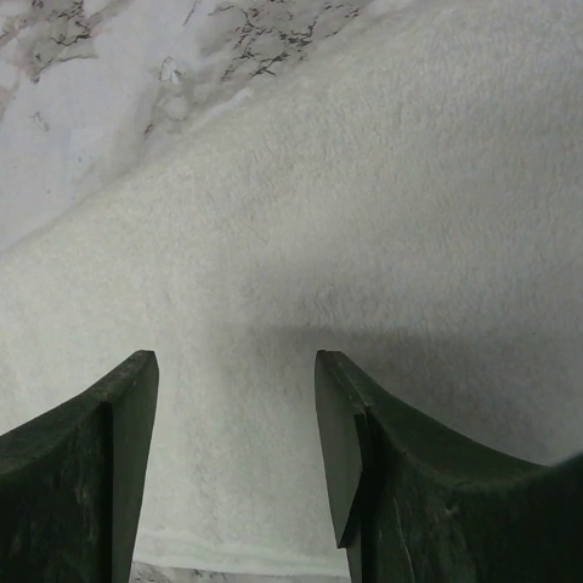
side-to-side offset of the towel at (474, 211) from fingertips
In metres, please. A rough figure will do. right by 0.06 m
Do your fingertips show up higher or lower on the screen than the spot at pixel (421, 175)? lower
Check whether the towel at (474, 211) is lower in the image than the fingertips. no
